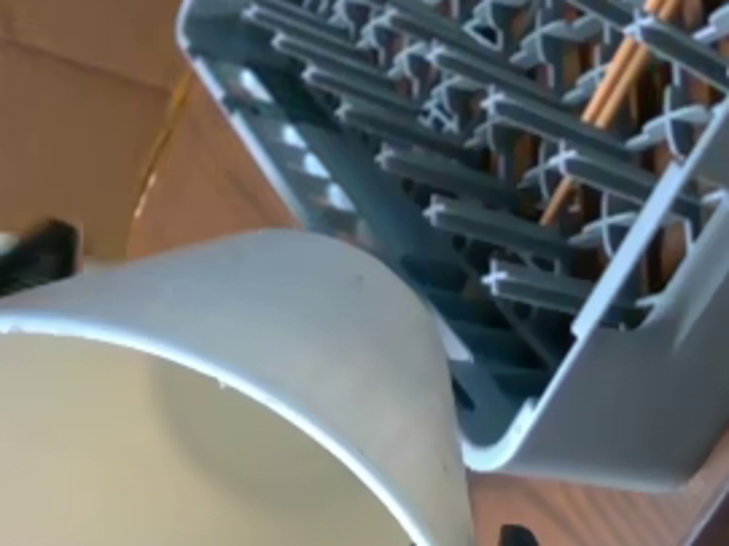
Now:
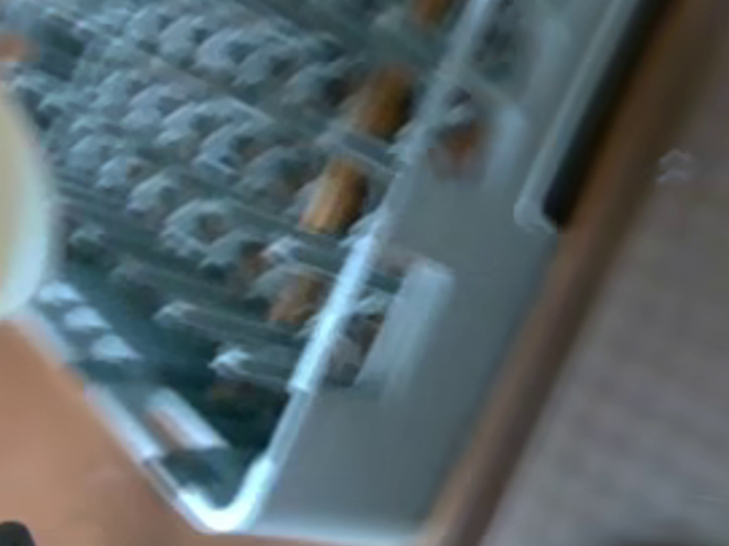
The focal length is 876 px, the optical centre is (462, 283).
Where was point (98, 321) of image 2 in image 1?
[344, 202]
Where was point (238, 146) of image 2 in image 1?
[500, 16]
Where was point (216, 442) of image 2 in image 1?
[463, 354]
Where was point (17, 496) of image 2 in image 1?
hidden
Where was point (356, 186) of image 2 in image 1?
[642, 78]
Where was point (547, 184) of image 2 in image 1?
out of view
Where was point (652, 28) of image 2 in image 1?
out of view
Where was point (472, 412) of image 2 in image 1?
out of view
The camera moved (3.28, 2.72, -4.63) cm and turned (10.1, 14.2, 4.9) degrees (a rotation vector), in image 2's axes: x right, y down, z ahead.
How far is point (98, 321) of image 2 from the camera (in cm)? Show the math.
In image 1: (344, 202)
Lens distortion: small
Corrected for the turn = (344, 202) rotated by (-10.1, -14.2, -4.9) degrees = (110, 378)
Parallax in y = 378 − 321 = 57 px
Pixels from centre = 378 − 283 = 95 px
Depth = (focal length × move down − pixels from centre × move ahead) / parallax = (876 × 2.72 − 95 × (-4.63)) / 57 = (2382.72 − (-439.85)) / 57 = 2822.57 / 57 = 49.5 cm
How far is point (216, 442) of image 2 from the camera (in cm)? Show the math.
In image 1: (463, 354)
Lens distortion: small
Corrected for the turn = (463, 354) rotated by (-10.1, -14.2, -4.9) degrees = (251, 528)
Parallax in y = 528 − 442 = 86 px
Pixels from centre = 528 − 283 = 245 px
Depth = (focal length × move down − pixels from centre × move ahead) / parallax = (876 × 2.72 − 245 × (-4.63)) / 86 = (2382.72 − (-1134.35)) / 86 = 3517.07 / 86 = 40.9 cm
